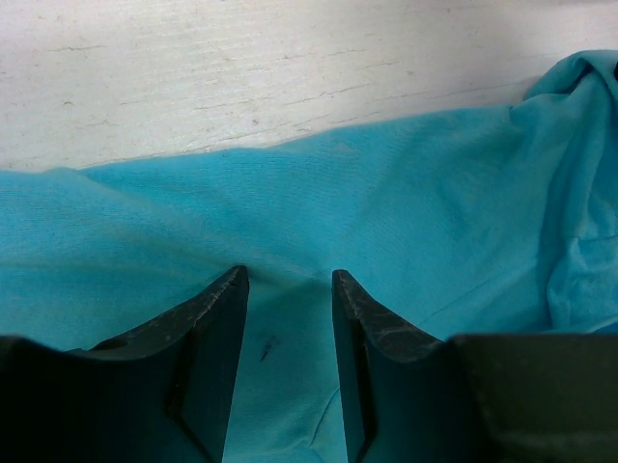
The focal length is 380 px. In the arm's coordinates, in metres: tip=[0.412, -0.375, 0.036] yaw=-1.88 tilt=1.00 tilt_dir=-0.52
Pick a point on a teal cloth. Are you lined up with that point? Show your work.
Teal cloth: at (473, 217)
Going straight down, the gripper lands at: (282, 277)
Gap right in the picture ≈ 0.092 m
Gap up in the picture ≈ 0.028 m
Picture right, in the arm's axes = (cos(yaw), sin(yaw)) = (cos(-1.88), sin(-1.88)) = (-0.304, -0.953)
Picture up, in the arm's axes = (-sin(yaw), cos(yaw)) = (0.953, -0.304)
Move = gap right × picture right + gap up × picture up = 0.092 × (-0.304, -0.953) + 0.028 × (0.953, -0.304) = (-0.001, -0.096) m
Target = tip + move = (0.412, -0.375) + (-0.001, -0.096) = (0.411, -0.471) m
Length of the move = √((-0.001)² + (-0.096)²) = 0.096 m
Lined up (within 0.02 m)? 0.096 ≥ 0.02, so no
